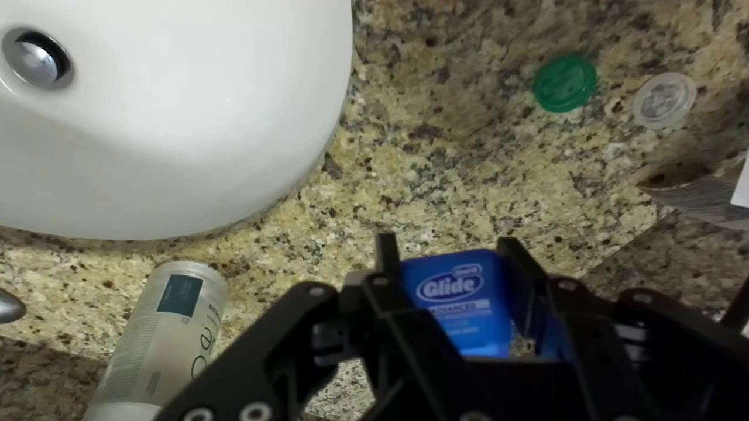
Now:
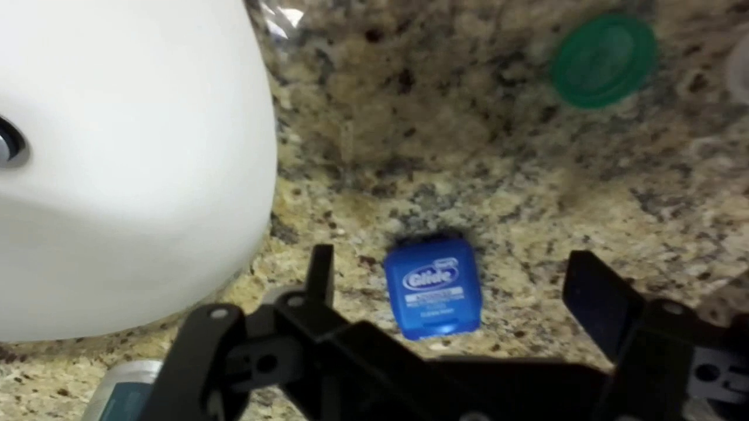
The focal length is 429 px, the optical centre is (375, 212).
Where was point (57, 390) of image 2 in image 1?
[103, 282]
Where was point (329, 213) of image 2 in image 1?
[369, 159]
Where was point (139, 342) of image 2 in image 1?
[187, 247]
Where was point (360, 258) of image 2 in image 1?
[381, 197]
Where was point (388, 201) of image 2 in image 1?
[412, 156]
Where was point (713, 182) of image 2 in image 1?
[618, 174]
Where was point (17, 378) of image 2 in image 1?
[74, 266]
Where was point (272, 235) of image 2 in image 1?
[323, 170]
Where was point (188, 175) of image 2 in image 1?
[274, 115]
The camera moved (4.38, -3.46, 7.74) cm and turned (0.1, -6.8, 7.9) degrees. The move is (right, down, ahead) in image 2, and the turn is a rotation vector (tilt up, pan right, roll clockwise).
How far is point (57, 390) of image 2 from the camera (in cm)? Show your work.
In image 1: (103, 282)
Lens distortion: small
Without the rotation = (103, 282) rotated by (-0.1, 6.8, -7.9) degrees = (181, 309)
Shift in x = 181 − 57 = 124 px
Pixels from centre = 181 − 375 = -194 px
Depth = (focal length × move right − pixels from centre × move ahead) ÷ shift = (429 × 4.38 − (-194) × 7.74) ÷ 124 = (1879.02 − (-1501.56)) ÷ 124 = 3380.58 ÷ 124 = 27.3 cm
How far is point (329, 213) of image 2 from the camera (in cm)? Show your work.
In image 1: (369, 159)
Lens distortion: small
Without the rotation = (369, 159) rotated by (-0.1, 6.8, -7.9) degrees = (413, 157)
Shift in x = 413 − 329 = 84 px
Pixels from centre = 413 − 375 = 38 px
Depth = (focal length × move right − pixels from centre × move ahead) ÷ shift = (429 × 4.38 − 38 × 7.74) ÷ 84 = (1879.02 − 294.12) ÷ 84 = 1584.9 ÷ 84 = 18.9 cm
